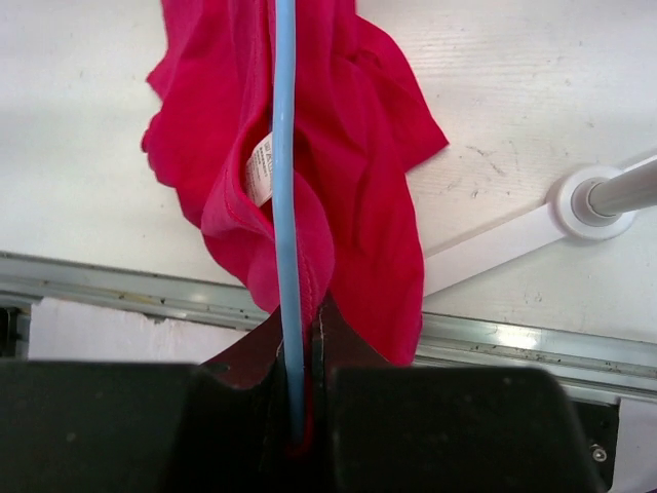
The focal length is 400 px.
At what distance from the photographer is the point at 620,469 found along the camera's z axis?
31.5 centimetres

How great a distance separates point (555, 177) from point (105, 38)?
0.465 metres

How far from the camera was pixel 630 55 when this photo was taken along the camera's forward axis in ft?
1.021

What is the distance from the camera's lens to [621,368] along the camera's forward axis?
0.319 metres

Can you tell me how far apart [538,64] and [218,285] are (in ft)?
1.133

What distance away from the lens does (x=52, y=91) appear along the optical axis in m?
0.439

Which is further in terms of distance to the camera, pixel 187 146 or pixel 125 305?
pixel 125 305

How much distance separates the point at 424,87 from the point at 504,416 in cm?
36.0

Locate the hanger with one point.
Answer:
(284, 154)

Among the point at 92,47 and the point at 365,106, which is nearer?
the point at 365,106

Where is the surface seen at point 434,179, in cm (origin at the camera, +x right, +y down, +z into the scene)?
(9.2, -6.3, 34.8)

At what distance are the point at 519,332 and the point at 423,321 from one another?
7.9 cm

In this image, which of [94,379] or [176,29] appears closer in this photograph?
[94,379]

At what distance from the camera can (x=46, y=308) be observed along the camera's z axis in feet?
1.468

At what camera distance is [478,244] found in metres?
0.324

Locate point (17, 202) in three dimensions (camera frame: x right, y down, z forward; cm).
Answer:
(-35.5, -5.7, 45.4)

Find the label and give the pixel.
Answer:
(259,169)

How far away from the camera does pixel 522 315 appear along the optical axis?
1.090 ft

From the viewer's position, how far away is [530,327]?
0.333m
